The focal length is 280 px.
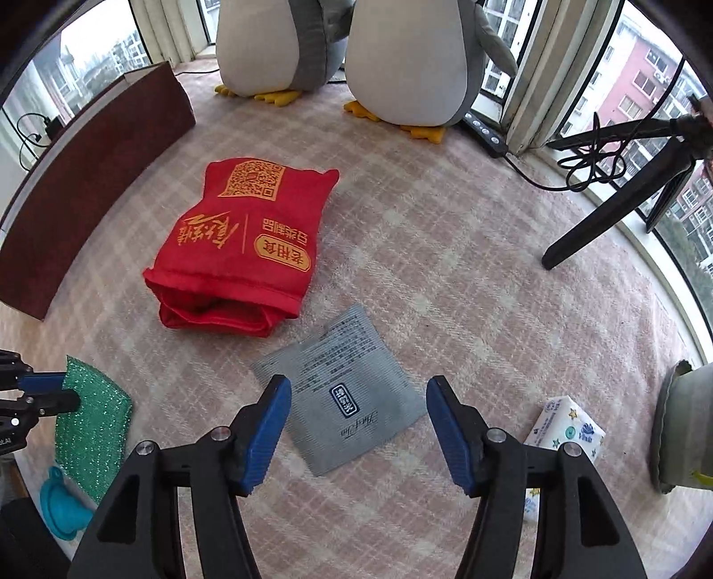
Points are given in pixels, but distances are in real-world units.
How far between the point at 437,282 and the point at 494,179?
12.4 centimetres

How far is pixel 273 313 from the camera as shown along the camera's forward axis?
0.140 m

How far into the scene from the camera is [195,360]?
152 mm

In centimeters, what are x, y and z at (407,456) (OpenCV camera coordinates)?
(2.8, 8.3, 13.7)

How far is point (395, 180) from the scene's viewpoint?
0.644 ft

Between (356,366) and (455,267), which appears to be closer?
(356,366)

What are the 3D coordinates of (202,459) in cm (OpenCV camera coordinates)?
(-4.4, 4.3, 6.0)

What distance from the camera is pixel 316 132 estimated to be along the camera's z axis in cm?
21.7

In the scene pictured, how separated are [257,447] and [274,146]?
23.9 cm

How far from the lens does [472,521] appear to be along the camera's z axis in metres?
0.122

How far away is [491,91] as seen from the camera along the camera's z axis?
8.36 inches

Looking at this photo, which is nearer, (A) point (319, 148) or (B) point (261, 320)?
(B) point (261, 320)

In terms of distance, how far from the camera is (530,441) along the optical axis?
5.05 inches

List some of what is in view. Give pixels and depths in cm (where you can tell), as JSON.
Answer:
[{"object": "plant pot", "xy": [686, 428]}, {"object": "flat grey sachet", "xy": [343, 388], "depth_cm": 14.5}, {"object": "black tripod", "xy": [633, 191]}, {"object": "red cloth bag", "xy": [241, 245], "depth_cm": 13.1}, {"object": "small tissue pack", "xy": [566, 428], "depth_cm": 11.3}]

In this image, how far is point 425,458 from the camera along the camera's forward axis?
136 mm

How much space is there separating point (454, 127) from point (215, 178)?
23.0 cm

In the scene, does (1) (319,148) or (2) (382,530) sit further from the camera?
(1) (319,148)

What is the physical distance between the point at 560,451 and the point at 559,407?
8.6 centimetres
